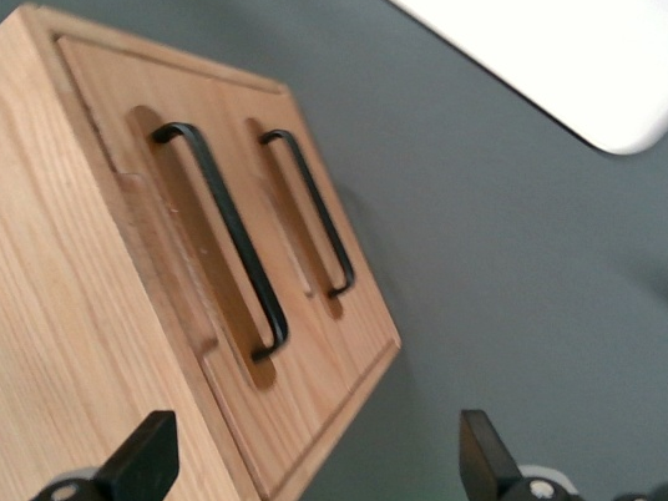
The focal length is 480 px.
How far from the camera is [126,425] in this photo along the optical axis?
11.65 inches

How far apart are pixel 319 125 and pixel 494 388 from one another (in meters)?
0.364

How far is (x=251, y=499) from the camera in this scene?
0.936ft

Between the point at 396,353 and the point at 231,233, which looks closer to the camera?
the point at 231,233

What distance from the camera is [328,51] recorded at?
541 mm

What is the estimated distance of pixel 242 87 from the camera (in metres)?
0.465

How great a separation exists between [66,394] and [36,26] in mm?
223

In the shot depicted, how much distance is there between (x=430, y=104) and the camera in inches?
20.19

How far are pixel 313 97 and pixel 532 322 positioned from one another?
0.353 metres

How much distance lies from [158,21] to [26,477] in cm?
52.6

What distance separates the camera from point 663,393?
18.98 inches

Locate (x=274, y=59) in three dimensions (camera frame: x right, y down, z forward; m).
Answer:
(-0.069, -0.225, 0.565)

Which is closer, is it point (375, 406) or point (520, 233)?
point (520, 233)

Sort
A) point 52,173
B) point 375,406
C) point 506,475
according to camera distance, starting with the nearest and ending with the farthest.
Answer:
point 506,475 < point 52,173 < point 375,406

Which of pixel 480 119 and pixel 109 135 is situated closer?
pixel 109 135

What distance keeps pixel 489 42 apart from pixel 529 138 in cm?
10.5

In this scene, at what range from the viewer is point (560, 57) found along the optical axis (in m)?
0.460

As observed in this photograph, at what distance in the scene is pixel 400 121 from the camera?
0.527 meters

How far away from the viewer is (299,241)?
0.447 meters

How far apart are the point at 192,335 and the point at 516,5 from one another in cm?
43.1

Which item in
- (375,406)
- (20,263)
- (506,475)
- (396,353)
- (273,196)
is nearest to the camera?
(506,475)

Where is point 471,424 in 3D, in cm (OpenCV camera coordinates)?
(3.6, 4.6, 12.5)

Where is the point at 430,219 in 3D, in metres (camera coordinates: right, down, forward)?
(0.108, -0.034, 0.536)
